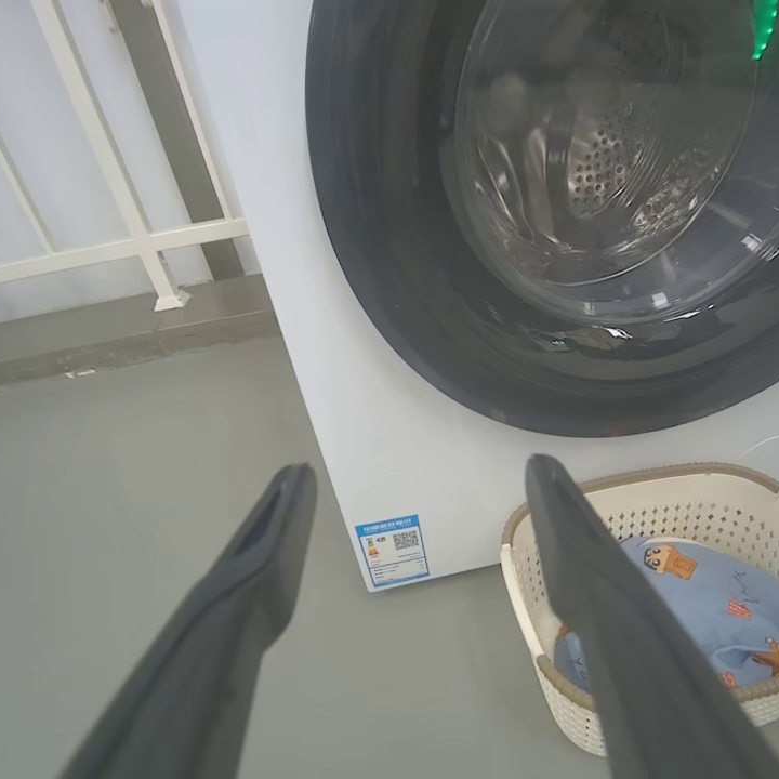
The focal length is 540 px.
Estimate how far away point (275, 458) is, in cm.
81.8
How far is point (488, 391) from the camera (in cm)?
43.8
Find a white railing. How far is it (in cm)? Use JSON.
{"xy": [145, 245], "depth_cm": 104.6}
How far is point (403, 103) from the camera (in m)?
0.329
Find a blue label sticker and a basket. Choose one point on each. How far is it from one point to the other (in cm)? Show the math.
Blue label sticker: pixel (390, 539), depth: about 54.2 cm
Basket: pixel (712, 504), depth: about 55.2 cm
Difference across the image: about 33.2 cm
Depth difference = 55.2 - 54.2 = 1.0 cm
Straight-line distance = sqrt(difference across the image^2 + depth difference^2) = sqrt(33.2^2 + 1.0^2) = 33.2 cm
